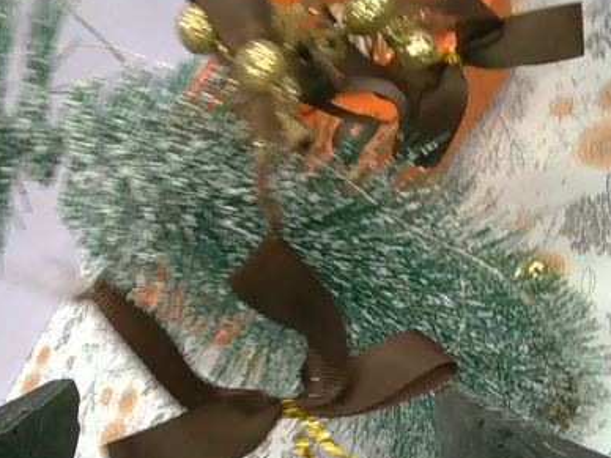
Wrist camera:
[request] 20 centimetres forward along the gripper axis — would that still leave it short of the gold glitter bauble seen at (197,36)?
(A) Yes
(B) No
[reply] B
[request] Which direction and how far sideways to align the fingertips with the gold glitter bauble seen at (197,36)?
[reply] left by 1.6 centimetres
